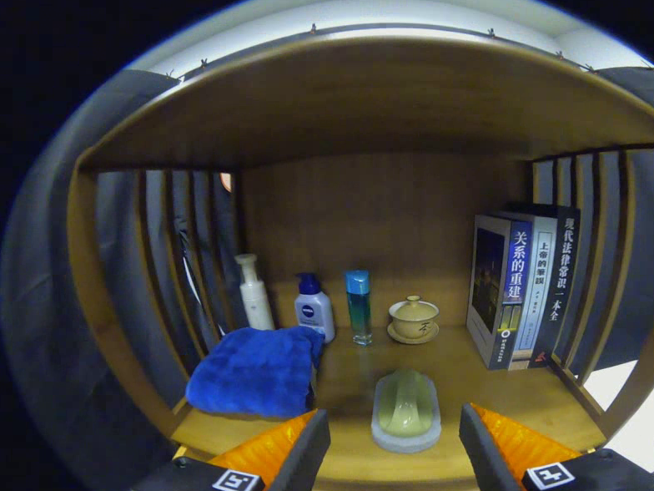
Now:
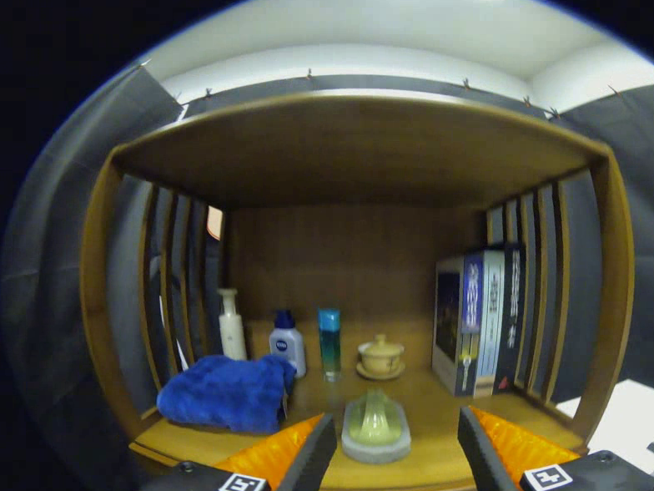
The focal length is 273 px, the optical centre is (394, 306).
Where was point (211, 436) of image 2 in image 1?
[243, 424]
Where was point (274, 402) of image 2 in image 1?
[301, 388]
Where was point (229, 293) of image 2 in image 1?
[248, 260]
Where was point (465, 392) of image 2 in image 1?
[500, 364]
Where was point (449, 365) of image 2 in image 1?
[486, 333]
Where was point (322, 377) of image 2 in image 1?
[352, 341]
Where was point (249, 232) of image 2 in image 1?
[264, 190]
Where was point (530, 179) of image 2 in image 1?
[591, 141]
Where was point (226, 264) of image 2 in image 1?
[241, 225]
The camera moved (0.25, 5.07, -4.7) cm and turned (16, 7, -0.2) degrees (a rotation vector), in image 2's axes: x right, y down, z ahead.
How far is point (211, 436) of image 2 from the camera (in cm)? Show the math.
Same point in image 1: (243, 424)
Lens distortion: too large to triangulate
Depth by eye: about 24.9 cm
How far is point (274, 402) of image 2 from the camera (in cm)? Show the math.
Same point in image 1: (301, 388)
Lens distortion: too large to triangulate
Depth by eye: about 28.8 cm
